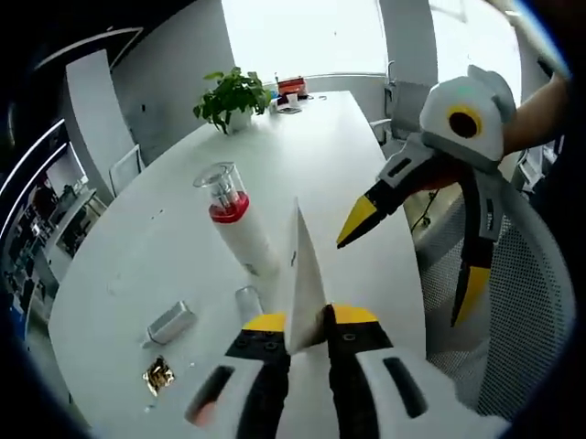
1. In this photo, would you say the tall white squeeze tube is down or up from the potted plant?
down
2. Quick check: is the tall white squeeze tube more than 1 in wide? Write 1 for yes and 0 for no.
1
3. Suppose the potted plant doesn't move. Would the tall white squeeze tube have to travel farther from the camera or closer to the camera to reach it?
farther
